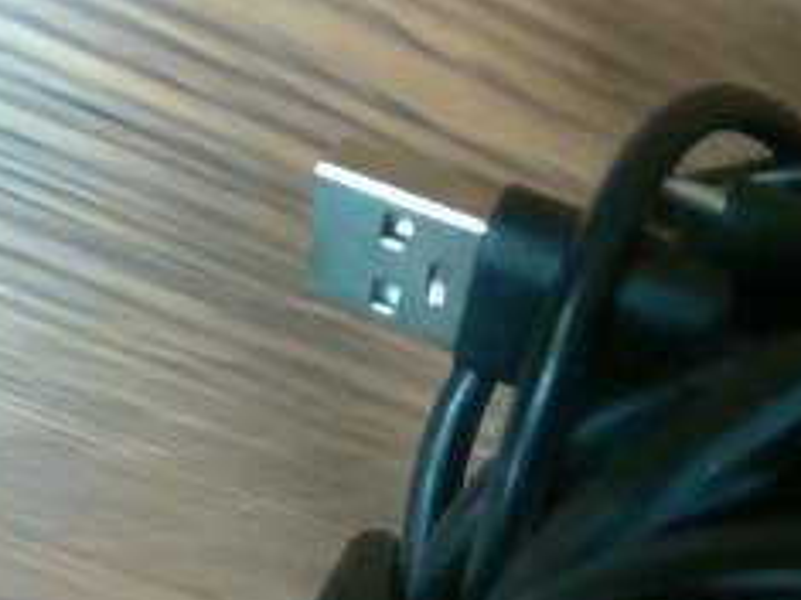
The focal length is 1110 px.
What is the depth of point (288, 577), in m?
0.114
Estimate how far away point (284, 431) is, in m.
0.111
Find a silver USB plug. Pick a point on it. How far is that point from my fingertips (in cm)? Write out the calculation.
Where the fingertips would meet: at (440, 595), depth ≈ 9.5 cm
Silver USB plug: at (400, 206), depth ≈ 9.1 cm
Forward = object depth − fingertip depth = 9.1 − 9.5 = -0.4 cm
Right of the fingertips ≈ -0.3 cm
Down from the fingertips ≈ -3.4 cm
Distance = √(forward² + right² + down²) = √((-0.4)² + (-0.3)² + (-3.4)²) = 3.4 cm
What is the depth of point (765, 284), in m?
0.086
